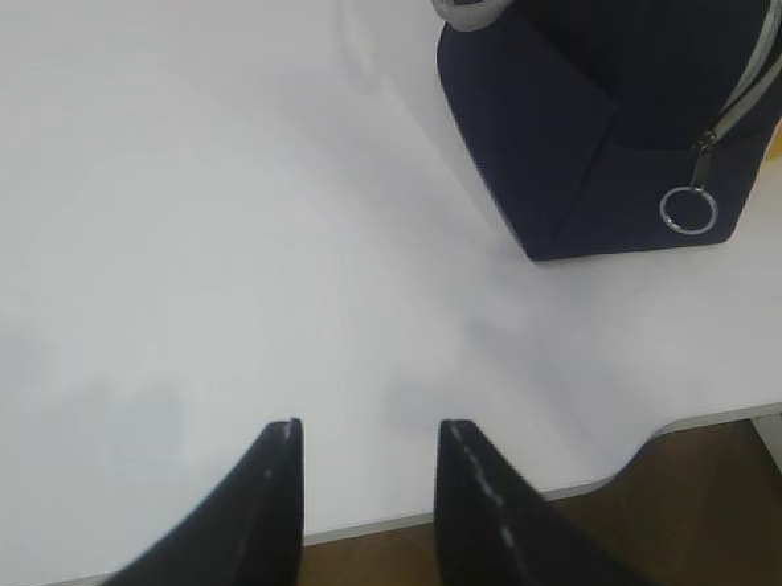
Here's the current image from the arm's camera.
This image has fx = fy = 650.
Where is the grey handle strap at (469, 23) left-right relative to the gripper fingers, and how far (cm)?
Estimate: 4.6 cm right.
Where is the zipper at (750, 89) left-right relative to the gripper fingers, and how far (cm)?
Estimate: 16.0 cm right.
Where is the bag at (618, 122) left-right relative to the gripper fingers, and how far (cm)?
Estimate: 10.7 cm right.
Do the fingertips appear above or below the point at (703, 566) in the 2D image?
The fingertips appear above the point at (703, 566) in the 2D image.
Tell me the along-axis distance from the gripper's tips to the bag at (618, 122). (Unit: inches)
7.4 in from the fingertips.
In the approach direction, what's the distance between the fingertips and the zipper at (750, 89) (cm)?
Still 18.9 cm.
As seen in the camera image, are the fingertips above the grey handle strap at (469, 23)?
No.
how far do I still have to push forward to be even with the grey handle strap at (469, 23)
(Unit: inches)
It's 8.9 in.
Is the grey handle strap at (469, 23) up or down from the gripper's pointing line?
It's up in the gripper's frame.
